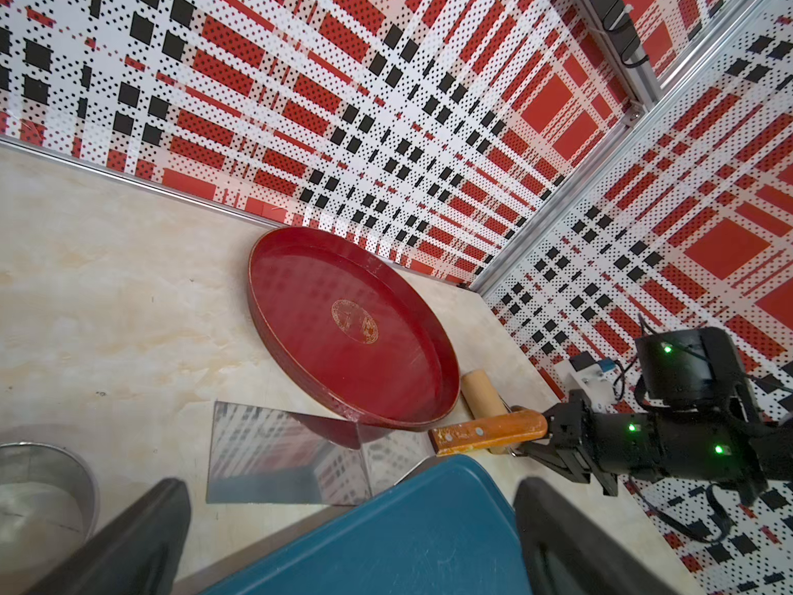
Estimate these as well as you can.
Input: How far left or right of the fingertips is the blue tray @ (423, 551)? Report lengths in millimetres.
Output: right: 61
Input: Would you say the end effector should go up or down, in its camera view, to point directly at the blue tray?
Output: down
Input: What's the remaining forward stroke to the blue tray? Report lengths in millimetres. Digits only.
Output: 101
